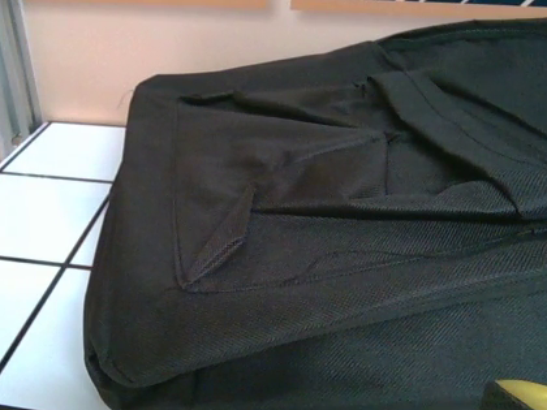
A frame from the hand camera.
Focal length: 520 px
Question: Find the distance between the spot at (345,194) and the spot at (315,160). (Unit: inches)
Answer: 1.5

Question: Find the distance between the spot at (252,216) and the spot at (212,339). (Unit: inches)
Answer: 2.5

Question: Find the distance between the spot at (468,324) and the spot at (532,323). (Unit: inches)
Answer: 1.1

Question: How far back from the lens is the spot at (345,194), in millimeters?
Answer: 231

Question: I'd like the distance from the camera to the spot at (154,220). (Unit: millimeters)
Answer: 251

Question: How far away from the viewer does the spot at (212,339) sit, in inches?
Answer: 7.4

